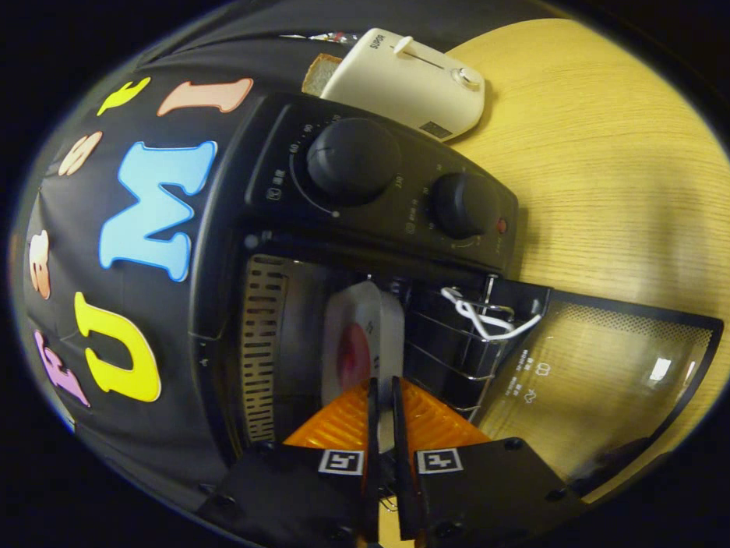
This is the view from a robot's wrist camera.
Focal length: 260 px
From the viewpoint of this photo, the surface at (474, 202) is 11 cm away.
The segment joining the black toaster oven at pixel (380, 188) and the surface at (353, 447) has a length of 11 cm.
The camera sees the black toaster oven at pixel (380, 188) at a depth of 9 cm.
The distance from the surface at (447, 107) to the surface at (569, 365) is 25 cm.
